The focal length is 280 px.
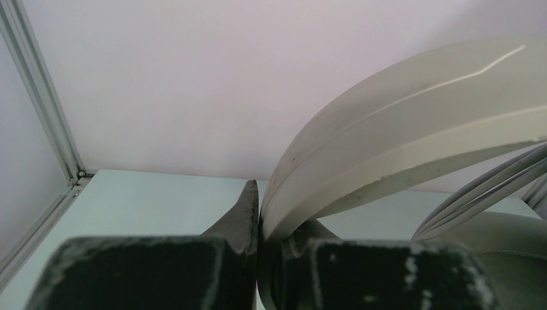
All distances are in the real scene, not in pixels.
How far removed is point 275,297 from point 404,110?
2.70 inches

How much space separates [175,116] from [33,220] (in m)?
0.356

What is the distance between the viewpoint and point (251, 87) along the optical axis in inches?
22.00

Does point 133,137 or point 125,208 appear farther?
point 133,137

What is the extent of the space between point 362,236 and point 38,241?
628mm

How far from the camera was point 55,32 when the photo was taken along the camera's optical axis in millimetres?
493

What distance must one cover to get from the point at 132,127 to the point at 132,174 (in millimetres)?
119

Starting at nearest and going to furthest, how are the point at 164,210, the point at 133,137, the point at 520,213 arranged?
the point at 164,210 → the point at 133,137 → the point at 520,213

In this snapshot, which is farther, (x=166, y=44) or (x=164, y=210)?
(x=164, y=210)

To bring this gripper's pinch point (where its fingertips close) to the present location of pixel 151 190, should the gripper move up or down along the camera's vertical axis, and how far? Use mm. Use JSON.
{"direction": "down", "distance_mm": 60}

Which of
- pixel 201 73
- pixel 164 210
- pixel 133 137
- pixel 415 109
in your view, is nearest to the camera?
pixel 415 109

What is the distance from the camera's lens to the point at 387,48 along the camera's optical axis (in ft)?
1.692

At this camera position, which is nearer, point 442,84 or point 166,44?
point 442,84

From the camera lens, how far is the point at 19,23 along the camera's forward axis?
46.6cm

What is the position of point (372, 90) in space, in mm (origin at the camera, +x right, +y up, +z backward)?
(26, 18, -75)

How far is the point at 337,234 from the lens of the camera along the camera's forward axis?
583mm

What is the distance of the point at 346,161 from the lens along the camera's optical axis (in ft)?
0.214

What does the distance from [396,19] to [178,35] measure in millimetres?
390

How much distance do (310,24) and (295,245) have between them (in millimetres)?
494

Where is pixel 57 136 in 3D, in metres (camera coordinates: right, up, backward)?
(-0.473, 0.041, -0.595)

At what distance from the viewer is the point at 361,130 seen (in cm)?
6.7

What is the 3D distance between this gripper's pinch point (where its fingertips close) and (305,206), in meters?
0.079

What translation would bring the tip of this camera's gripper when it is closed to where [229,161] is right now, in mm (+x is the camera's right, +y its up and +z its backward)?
(-109, 3, -518)

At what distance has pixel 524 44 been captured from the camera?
6.2 cm

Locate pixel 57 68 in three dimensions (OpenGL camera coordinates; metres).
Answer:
(-0.422, 0.169, -0.530)

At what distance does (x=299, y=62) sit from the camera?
1.737 ft

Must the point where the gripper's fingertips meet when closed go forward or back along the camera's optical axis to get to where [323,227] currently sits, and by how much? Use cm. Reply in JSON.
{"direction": "back", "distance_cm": 6.0}
